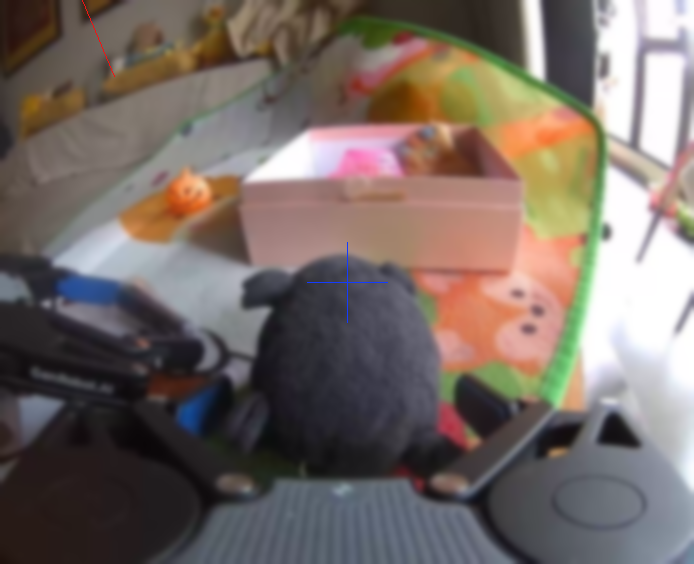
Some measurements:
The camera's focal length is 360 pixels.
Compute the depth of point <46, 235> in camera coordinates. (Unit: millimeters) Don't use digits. seven hundred fifty-nine millimetres
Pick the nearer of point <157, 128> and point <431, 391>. point <431, 391>
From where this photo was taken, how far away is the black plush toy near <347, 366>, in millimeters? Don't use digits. one hundred four millimetres
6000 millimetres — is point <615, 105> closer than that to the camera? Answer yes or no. yes
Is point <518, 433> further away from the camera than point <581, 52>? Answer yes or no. no
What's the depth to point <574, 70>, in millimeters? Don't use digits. eight hundred millimetres
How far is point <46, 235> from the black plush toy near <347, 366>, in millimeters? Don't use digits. one thousand seventy-nine millimetres
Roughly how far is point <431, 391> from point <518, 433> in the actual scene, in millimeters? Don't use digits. thirty-eight millimetres
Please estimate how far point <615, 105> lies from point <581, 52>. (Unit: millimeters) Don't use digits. two thousand five hundred seventy-five millimetres
